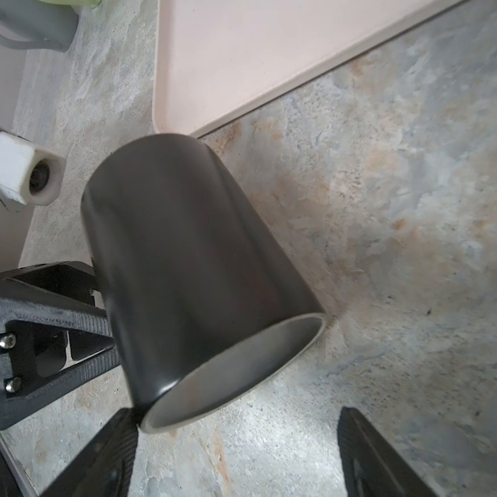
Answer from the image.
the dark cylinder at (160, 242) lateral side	Left.
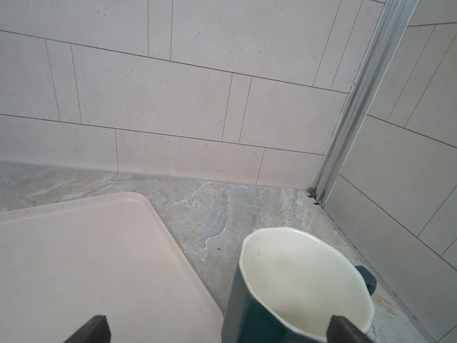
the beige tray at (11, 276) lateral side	Left.
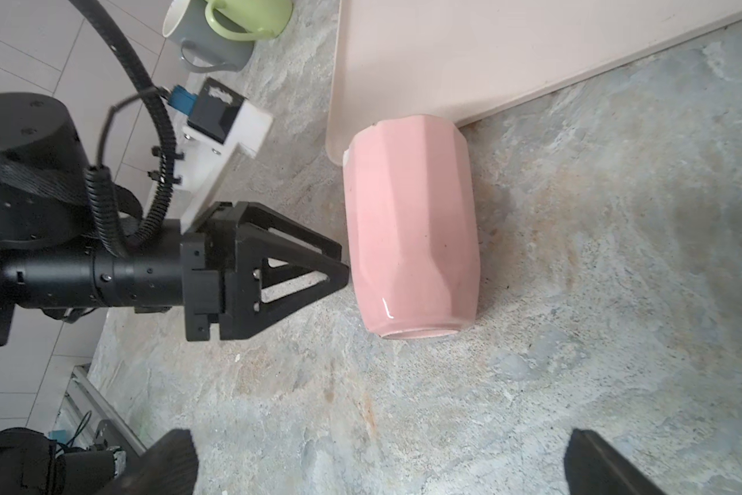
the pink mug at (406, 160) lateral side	Right.
